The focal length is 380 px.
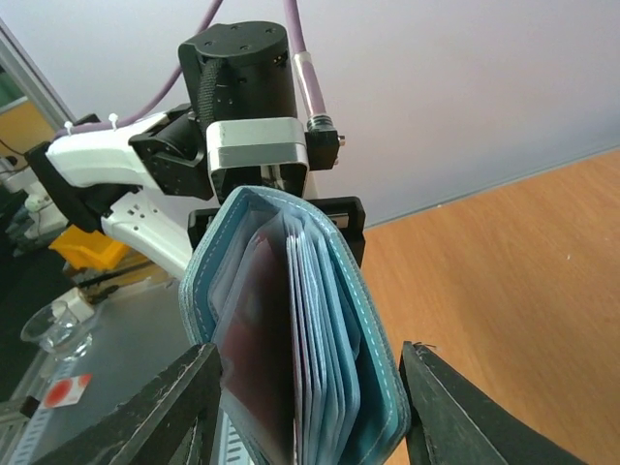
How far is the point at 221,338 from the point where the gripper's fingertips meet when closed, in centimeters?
2.3

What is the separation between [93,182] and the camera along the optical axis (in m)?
0.424

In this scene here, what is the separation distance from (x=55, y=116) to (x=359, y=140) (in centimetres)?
53.5

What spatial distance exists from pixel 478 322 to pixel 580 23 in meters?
0.518

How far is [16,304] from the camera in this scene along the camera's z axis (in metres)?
2.770

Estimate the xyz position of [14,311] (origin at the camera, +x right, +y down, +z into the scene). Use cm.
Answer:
(-210.6, 58.7, 270.5)

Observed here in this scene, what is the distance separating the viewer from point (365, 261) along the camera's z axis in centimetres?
67.2

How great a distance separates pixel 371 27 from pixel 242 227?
23.13 inches

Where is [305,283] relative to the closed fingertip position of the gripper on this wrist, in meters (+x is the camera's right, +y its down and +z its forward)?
(-0.001, -0.019, 0.008)

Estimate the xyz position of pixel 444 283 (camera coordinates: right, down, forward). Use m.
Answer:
(0.208, 0.081, 0.577)

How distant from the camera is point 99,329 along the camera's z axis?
0.779 metres

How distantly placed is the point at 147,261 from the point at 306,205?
88.8 centimetres

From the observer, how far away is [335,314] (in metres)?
0.098

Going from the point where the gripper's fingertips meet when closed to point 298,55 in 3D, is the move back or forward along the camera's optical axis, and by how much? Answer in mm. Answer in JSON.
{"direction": "forward", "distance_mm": 93}

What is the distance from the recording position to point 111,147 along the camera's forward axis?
0.358 meters

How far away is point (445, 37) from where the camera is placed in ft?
2.016

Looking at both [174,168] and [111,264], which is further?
[111,264]

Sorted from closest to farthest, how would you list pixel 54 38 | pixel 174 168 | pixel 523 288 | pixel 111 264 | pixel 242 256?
pixel 242 256, pixel 174 168, pixel 523 288, pixel 54 38, pixel 111 264

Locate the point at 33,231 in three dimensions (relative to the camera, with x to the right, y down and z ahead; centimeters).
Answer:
(-90.4, 0.4, 124.4)

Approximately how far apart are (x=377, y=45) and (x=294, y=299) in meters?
0.616

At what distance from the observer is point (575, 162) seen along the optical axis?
26.87 inches

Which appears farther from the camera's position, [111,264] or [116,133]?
[111,264]

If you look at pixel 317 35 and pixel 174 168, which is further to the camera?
pixel 317 35

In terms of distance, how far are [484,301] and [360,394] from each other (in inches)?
19.63

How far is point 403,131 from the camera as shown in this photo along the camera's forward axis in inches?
27.94

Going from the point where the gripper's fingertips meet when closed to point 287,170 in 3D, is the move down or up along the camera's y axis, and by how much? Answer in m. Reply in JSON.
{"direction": "up", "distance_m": 0.060}

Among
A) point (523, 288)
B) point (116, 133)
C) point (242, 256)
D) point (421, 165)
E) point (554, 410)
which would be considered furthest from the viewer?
point (421, 165)
